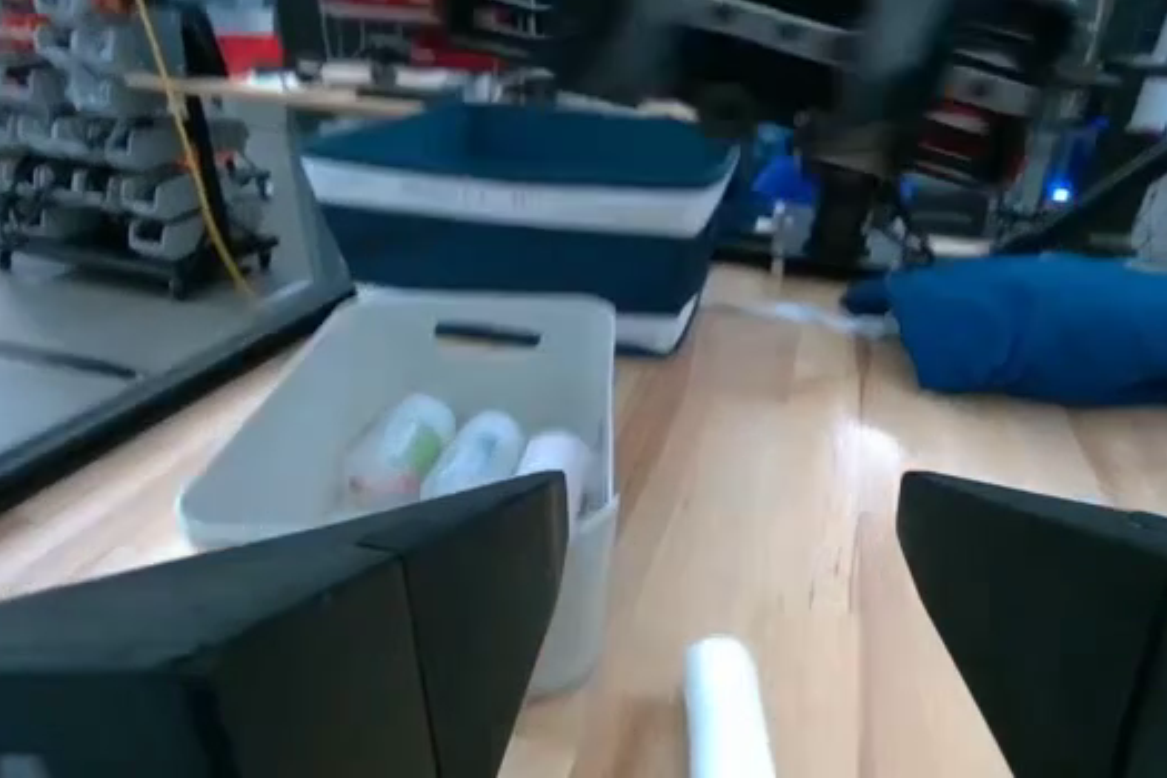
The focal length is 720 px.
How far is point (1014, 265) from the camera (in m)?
0.501
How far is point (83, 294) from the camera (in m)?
2.646
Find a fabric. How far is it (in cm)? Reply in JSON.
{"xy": [1056, 330], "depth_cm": 45.7}
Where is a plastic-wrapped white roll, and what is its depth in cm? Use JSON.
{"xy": [721, 690], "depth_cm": 24.2}
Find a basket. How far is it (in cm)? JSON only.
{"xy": [390, 347], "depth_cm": 38.0}
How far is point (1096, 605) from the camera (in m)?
0.070
